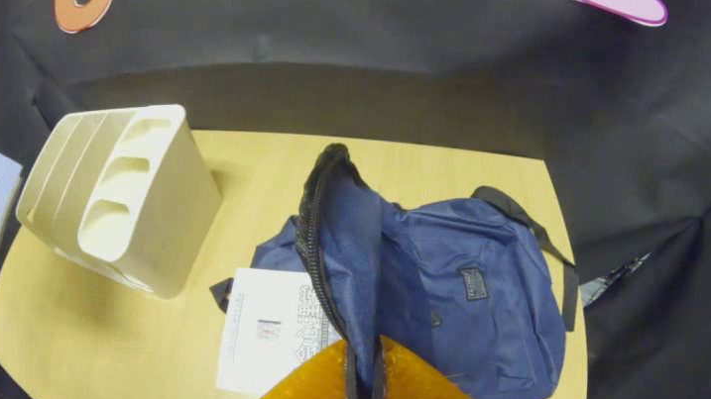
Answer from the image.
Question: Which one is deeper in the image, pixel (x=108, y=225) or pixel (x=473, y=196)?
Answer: pixel (x=473, y=196)

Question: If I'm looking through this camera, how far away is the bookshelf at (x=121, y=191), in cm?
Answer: Roughly 34.4 cm.

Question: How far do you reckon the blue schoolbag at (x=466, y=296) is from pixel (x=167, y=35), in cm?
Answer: I get 69.0 cm.

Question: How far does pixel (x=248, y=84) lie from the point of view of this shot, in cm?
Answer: I'd say 52.5 cm.

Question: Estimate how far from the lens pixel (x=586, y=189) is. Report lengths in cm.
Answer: I'd estimate 53.6 cm.

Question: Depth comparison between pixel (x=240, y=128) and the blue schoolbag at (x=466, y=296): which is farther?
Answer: Pixel (x=240, y=128).

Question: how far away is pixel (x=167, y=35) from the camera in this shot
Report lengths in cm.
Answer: Roughly 45.6 cm from the viewpoint.

